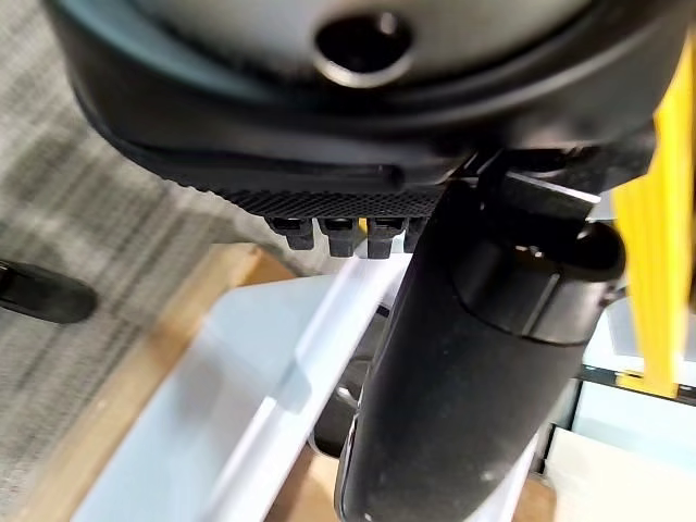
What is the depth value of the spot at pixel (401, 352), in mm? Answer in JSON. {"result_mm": 68}
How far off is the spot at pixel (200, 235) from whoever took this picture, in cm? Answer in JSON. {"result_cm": 56.1}
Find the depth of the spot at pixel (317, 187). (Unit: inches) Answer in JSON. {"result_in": 2.6}
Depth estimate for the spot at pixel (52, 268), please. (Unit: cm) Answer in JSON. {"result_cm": 46.3}
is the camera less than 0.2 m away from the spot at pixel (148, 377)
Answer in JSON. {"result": false}
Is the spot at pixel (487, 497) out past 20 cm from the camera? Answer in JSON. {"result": false}
